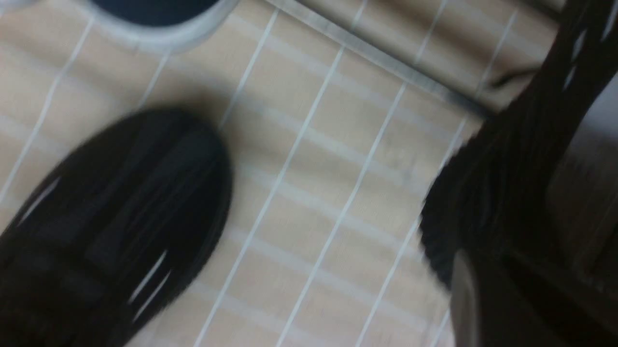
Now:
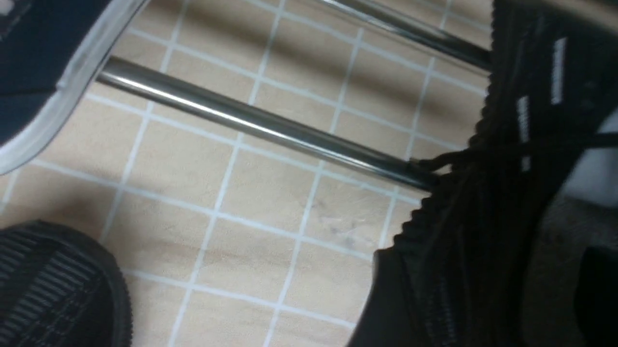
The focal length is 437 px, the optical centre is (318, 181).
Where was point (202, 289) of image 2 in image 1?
[284, 187]
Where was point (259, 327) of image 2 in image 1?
[323, 227]
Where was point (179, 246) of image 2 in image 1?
[271, 150]
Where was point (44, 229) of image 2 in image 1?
[182, 110]
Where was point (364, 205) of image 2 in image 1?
[427, 144]
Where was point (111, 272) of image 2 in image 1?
[225, 153]
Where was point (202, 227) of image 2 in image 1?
[291, 138]
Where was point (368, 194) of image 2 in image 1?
[431, 136]
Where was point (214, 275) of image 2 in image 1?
[294, 178]
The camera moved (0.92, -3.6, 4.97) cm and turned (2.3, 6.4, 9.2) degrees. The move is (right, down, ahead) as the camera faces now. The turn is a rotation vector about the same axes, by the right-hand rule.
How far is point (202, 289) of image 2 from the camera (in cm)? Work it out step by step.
Same point in image 1: (284, 187)
Lens distortion: small
With the camera's turn undone = (284, 187) rotated by (-2.3, -6.4, -9.2) degrees = (237, 214)
Shift in y = 214 - 289 = -75 px
Pixels from centre = 214 - 181 = 33 px
Depth = (focal length × move down - pixels from centre × move ahead) / shift = (437 × (-3.6) - 33 × 4.97) / (-75) = (-1573.2 - 164.01) / (-75) = -1737.21 / (-75) = 23.2 cm
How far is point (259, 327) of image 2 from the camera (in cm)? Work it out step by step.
Same point in image 1: (323, 227)
Lens distortion: small
With the camera's turn undone = (323, 227) rotated by (-2.3, -6.4, -9.2) degrees = (283, 248)
Shift in y = 248 - 327 = -79 px
Pixels from centre = 248 - 181 = 67 px
Depth = (focal length × move down - pixels from centre × move ahead) / shift = (437 × (-3.6) - 67 × 4.97) / (-79) = (-1573.2 - 332.99) / (-79) = -1906.19 / (-79) = 24.1 cm
